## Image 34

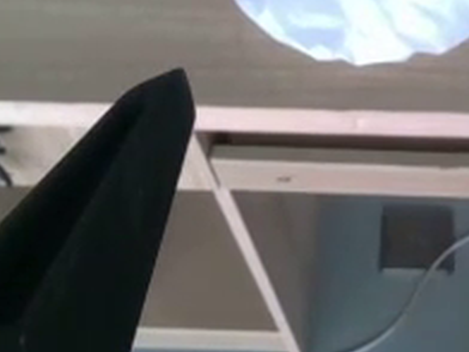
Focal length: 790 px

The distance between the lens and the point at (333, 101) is 51.3cm.
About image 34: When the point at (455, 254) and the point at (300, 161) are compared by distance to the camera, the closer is the point at (300, 161).
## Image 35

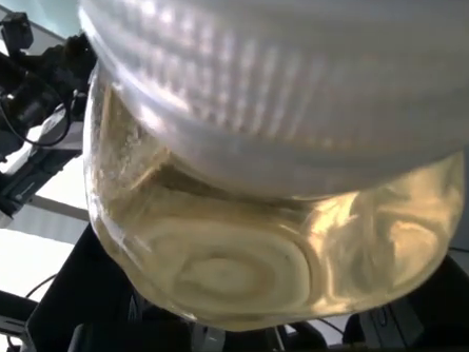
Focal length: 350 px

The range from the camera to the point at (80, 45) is 53.5cm.
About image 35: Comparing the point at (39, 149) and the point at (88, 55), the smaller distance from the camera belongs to the point at (88, 55).
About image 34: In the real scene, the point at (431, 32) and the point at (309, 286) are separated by 70.8cm, point to point.
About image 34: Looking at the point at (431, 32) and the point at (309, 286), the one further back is the point at (309, 286).
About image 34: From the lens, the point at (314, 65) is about 53.2cm away.
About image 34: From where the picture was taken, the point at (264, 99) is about 52.5cm away.
